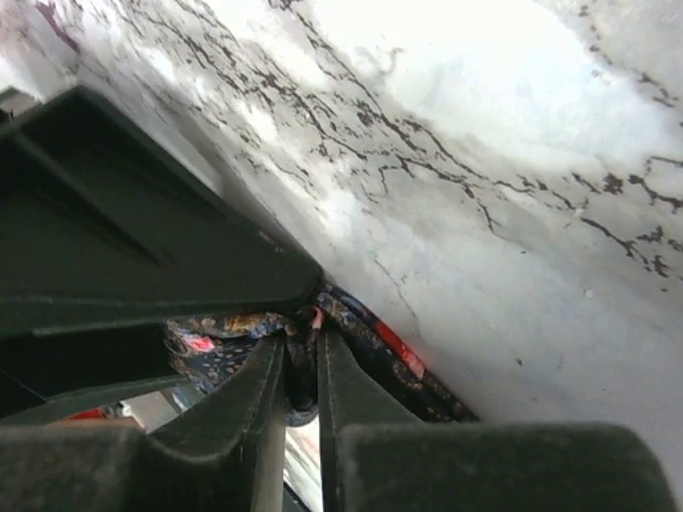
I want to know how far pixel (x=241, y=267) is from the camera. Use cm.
13.4 centimetres.
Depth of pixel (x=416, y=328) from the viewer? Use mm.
122 millimetres.
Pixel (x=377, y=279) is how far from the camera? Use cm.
12.3 centimetres.
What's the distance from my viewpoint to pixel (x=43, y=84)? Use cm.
22.9 centimetres.
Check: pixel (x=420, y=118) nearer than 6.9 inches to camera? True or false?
True.
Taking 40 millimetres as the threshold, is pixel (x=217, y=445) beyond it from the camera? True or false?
True.
